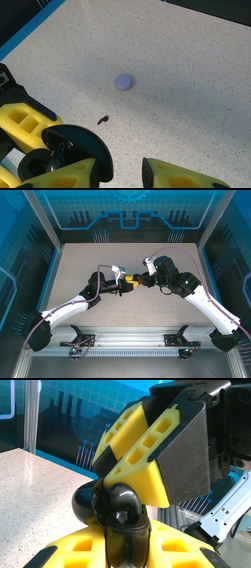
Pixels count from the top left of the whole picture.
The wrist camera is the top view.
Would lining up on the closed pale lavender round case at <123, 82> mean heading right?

Yes

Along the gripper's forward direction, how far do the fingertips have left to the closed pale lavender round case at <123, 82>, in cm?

36.9cm

